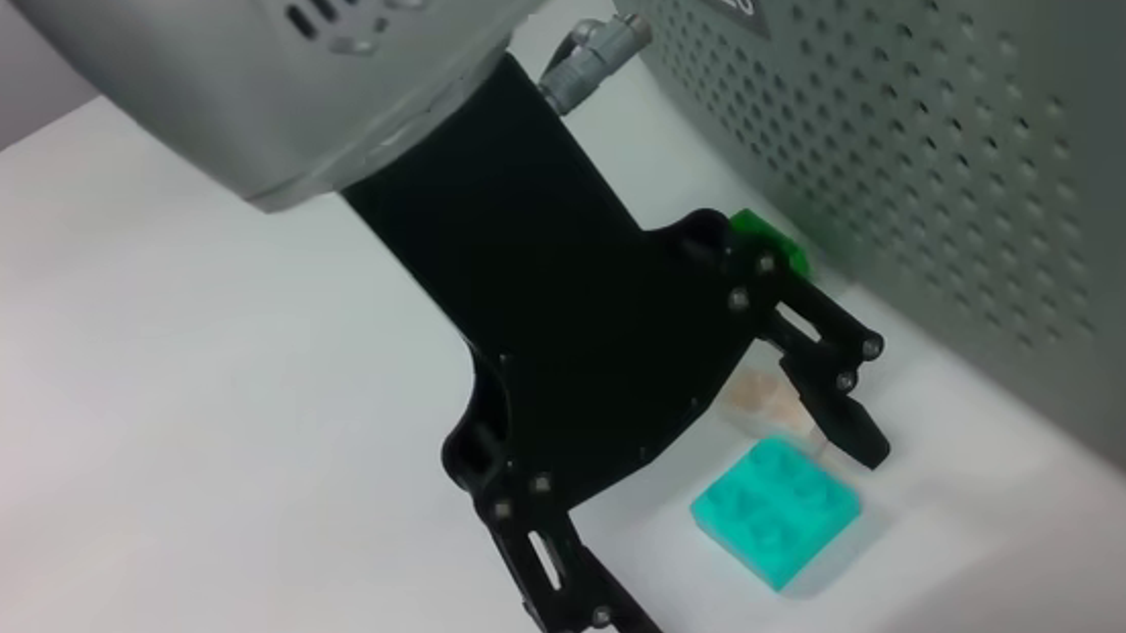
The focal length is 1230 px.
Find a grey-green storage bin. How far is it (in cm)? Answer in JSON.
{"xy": [920, 35], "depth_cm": 24.9}
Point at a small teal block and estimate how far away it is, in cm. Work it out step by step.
Location: (776, 507)
Edges: (734, 465), (819, 551)
Apparent size = √((819 − 734)² + (551 − 465)²) = 121 px
Real size ≈ 3.1 cm
Distance from the camera = focal length × real size ÷ apparent size = 1230 × 3.1 ÷ 121 = 31.5 cm
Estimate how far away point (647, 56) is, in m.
0.463
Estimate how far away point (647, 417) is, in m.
0.247
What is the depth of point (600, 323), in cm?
23.3
